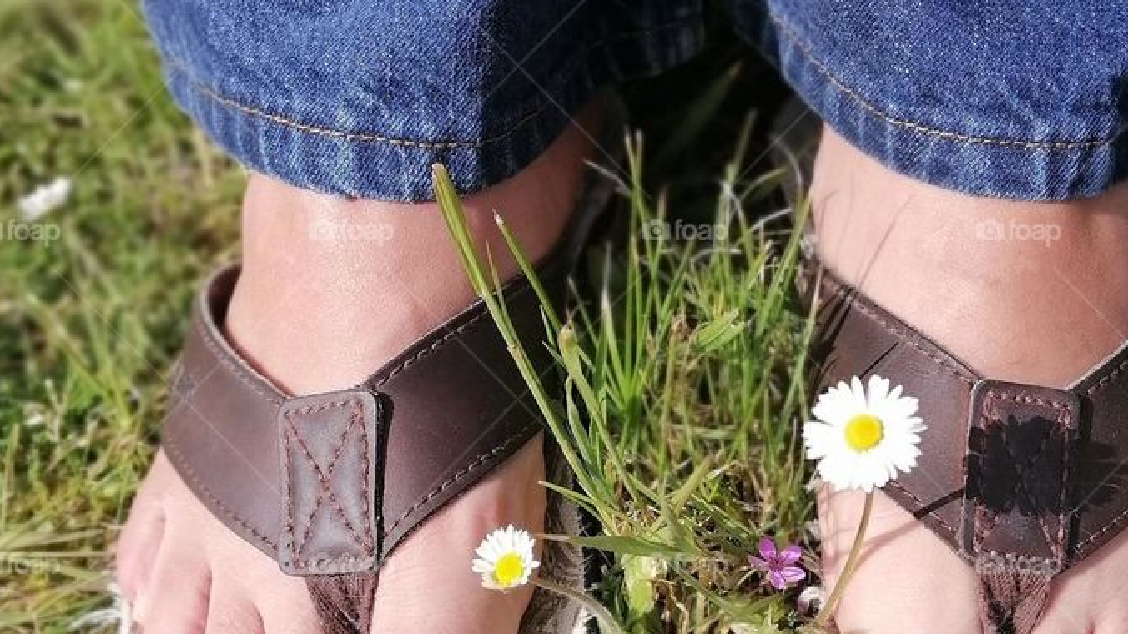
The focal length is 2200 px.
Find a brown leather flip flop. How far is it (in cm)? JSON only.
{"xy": [1020, 549], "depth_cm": 47.5}
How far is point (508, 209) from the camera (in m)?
0.506
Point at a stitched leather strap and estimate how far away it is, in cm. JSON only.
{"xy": [352, 442], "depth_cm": 48.7}
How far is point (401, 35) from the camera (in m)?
0.458
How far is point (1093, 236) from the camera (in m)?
0.490
